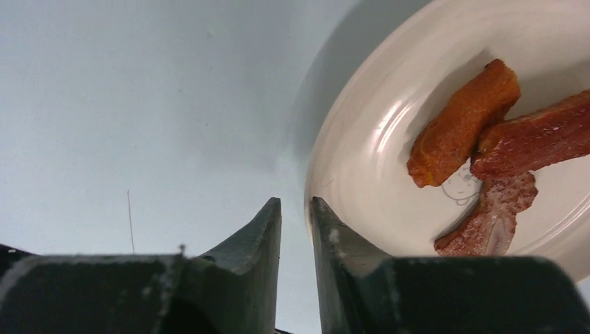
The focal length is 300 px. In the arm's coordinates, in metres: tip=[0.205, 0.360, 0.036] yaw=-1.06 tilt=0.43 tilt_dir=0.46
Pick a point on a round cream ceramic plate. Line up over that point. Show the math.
Round cream ceramic plate: at (531, 33)
Where the gripper would land: (295, 182)
Gap right in the image ≈ 0.107 m
Gap up in the image ≈ 0.078 m
Image right, in the arm's axes = (cos(yaw), sin(yaw)) = (cos(-1.06), sin(-1.06)) = (0.489, -0.872)
Image up, in the arm's axes = (-sin(yaw), cos(yaw)) = (0.872, 0.489)
Move = gap right · image right + gap up · image up = 0.107 · (0.489, -0.872) + 0.078 · (0.872, 0.489) = (0.120, -0.055) m
Target = tip + move = (0.205, 0.360) + (0.120, -0.055) = (0.325, 0.305) m
Distance to move = √(0.120² + (-0.055)²) = 0.132 m
Lined up already (within 0.02 m)? 0.132 ≥ 0.02, so no
